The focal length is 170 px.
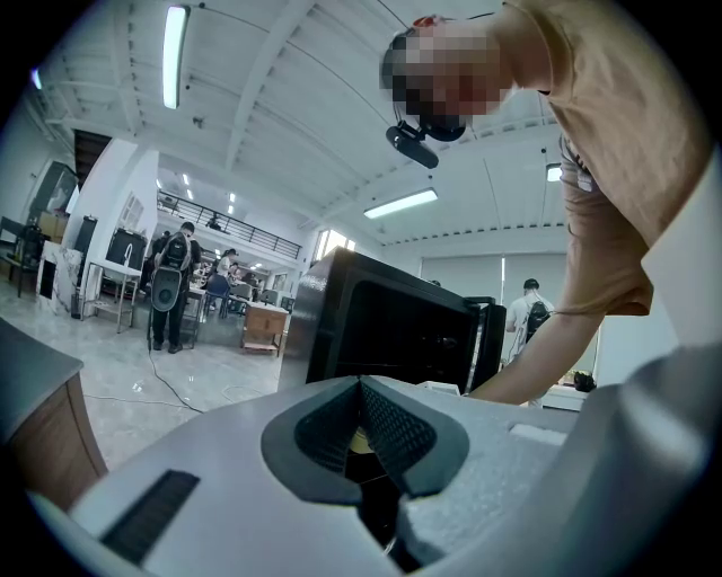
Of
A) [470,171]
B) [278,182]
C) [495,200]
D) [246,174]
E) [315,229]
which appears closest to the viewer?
[470,171]

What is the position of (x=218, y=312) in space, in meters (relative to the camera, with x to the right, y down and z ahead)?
(-2.870, 0.476, 2.890)

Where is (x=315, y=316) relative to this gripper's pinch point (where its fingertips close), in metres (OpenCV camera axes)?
(-0.063, -0.020, 0.099)

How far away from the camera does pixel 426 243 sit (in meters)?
3.547

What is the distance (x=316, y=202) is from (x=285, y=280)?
2880 mm

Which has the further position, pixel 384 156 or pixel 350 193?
pixel 350 193

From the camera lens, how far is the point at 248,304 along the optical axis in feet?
7.549

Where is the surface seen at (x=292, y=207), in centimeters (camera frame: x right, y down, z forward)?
(-123.6, -153.1, 289.3)

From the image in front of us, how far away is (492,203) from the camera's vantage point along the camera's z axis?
1.982m

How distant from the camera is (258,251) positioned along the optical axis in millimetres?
4168

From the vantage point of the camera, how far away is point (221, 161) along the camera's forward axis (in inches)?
72.03

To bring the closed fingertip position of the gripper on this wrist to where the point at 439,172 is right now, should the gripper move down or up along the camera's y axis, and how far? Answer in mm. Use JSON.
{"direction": "up", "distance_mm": 1546}

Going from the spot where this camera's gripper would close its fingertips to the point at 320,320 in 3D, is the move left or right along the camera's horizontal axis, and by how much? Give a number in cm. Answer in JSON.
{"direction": "left", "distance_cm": 5.2}

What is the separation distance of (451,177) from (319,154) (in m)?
1.742

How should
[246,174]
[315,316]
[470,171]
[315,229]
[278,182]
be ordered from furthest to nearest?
1. [315,229]
2. [278,182]
3. [246,174]
4. [470,171]
5. [315,316]

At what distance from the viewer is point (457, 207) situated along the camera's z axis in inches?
92.64

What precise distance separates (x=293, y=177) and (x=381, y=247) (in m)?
2.671

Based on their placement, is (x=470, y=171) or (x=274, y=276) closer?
(x=470, y=171)

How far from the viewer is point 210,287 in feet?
8.541

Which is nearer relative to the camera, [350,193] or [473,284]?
[350,193]

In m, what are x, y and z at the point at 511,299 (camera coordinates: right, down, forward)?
(2.725, 0.174, 2.444)

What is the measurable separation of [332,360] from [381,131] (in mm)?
2192

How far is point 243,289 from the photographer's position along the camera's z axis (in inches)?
120.58

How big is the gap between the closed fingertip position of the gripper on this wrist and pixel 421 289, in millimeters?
196

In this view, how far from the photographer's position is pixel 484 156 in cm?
123.6

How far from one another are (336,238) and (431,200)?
3017 mm

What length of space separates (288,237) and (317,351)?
194.93 inches
